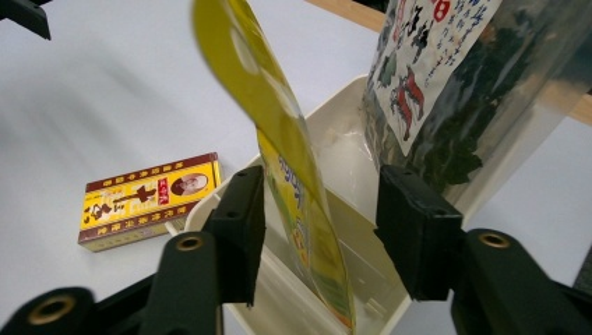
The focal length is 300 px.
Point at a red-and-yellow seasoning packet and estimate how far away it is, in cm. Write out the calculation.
Pixel: (144, 198)
Edges: (140, 171), (156, 235)
Apparent span = sqrt((156 - 140)^2 + (235 - 171)^2) = 66 px
True span: about 6.1 cm
Depth = focal length * true span / apparent span = 300 * 6.1 / 66 = 27.7 cm
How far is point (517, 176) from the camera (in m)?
0.28
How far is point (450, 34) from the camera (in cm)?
14.4
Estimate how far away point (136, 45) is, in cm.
42.7
